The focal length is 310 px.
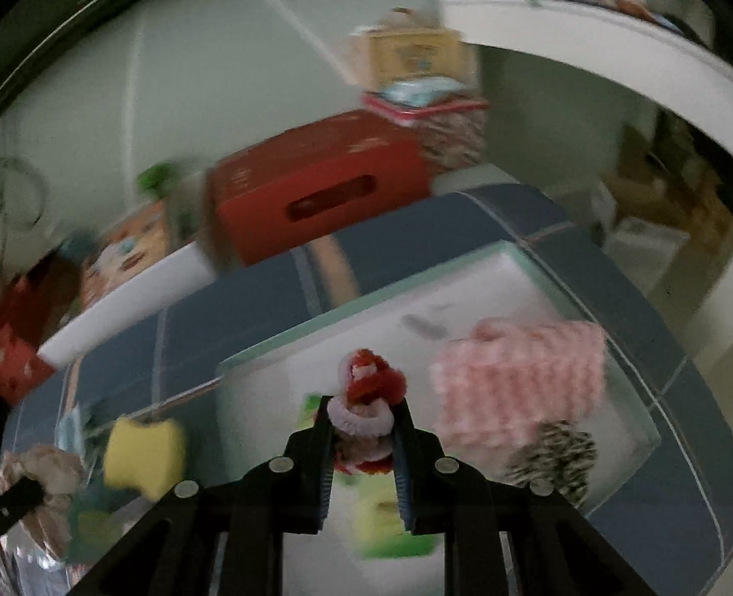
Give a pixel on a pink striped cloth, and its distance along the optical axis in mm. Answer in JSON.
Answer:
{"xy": [517, 382], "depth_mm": 197}

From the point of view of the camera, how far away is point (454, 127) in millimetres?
508

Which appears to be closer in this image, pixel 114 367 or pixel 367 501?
pixel 367 501

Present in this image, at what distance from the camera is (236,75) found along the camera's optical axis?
0.458 meters

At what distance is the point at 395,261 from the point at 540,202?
8.72 inches

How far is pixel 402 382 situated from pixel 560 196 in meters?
1.284

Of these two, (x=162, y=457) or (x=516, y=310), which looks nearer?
(x=162, y=457)

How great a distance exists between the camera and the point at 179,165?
0.531 meters

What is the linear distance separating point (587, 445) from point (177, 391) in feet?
1.171

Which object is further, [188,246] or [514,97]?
[514,97]

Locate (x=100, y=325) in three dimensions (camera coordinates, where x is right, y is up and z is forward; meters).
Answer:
(-0.409, -0.032, 0.351)

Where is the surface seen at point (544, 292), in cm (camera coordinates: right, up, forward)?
(15.7, 0.7, 24.5)

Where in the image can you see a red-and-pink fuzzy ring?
(369, 397)

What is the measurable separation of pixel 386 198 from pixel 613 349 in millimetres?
381

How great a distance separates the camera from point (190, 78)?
42.0 centimetres

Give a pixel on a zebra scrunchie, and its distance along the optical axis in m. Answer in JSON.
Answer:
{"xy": [555, 458], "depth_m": 0.152}

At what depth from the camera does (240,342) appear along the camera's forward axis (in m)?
0.291

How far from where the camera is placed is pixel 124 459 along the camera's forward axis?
0.623ft

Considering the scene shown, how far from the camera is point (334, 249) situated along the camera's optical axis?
35.7 cm

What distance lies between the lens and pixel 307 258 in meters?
0.356
